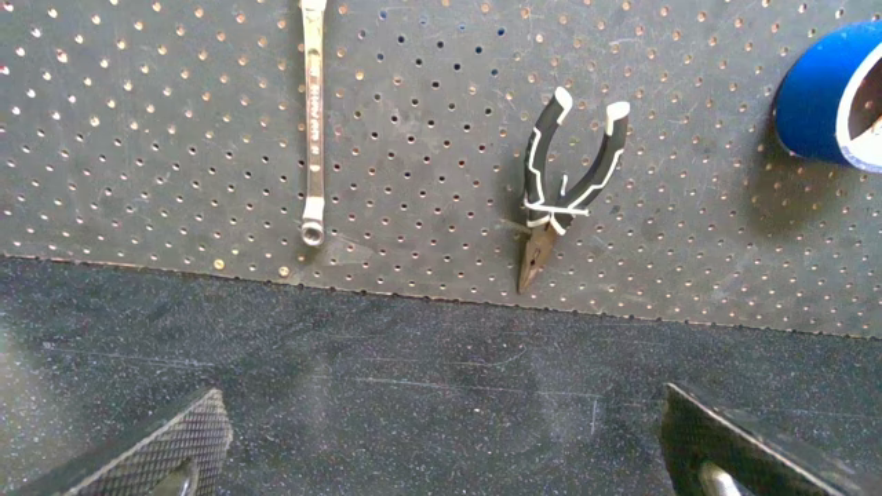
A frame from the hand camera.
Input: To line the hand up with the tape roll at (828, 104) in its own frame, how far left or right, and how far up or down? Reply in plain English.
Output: It's 23.4 cm right and 3.2 cm up.
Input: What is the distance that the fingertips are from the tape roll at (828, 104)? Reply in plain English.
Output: Roughly 33.3 cm.
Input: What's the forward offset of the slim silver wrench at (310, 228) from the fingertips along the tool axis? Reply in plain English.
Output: 22.2 cm forward.
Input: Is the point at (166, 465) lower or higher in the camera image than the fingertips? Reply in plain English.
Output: The point at (166, 465) is lower in the camera image.
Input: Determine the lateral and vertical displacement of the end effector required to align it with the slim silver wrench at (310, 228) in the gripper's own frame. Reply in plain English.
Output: It's 10.3 cm left and 5.8 cm down.
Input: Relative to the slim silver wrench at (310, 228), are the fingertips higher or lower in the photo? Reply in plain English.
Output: The fingertips are lower in the photo.
